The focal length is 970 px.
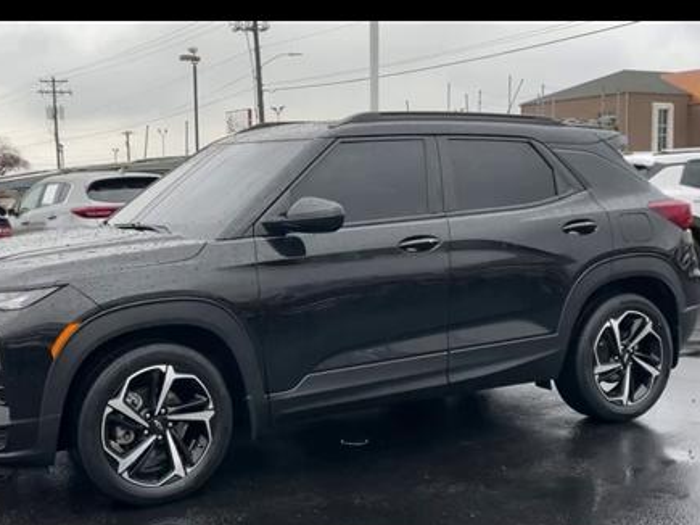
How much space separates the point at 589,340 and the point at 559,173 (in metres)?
1.05

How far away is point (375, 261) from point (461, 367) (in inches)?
32.0

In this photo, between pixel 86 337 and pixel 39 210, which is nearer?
pixel 86 337

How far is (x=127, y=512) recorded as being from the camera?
4.50m

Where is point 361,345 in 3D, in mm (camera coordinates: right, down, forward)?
(59, 436, 5085)

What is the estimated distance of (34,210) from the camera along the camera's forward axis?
1294cm

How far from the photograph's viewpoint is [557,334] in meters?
5.82

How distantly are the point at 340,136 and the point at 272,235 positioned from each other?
2.52 feet

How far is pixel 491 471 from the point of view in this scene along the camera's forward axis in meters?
5.23

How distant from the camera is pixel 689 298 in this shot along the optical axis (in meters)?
6.42

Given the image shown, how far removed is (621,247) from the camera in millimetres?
6073

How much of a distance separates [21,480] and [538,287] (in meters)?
3.11

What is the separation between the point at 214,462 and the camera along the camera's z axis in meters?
4.70

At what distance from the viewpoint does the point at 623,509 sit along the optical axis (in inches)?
183

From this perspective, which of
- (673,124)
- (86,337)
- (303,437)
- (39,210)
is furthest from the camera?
(673,124)

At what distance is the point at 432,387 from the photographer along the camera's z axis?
531 centimetres

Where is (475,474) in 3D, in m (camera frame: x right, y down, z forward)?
(0.67, 1.13, 5.17)

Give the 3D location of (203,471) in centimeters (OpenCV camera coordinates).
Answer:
(-72, 102, 467)

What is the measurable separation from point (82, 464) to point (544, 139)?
3463 millimetres

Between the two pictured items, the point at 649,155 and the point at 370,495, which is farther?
the point at 649,155

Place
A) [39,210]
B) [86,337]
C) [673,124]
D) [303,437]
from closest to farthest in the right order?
[86,337], [303,437], [39,210], [673,124]

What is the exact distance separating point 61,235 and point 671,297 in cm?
383

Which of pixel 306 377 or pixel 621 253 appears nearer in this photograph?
pixel 306 377
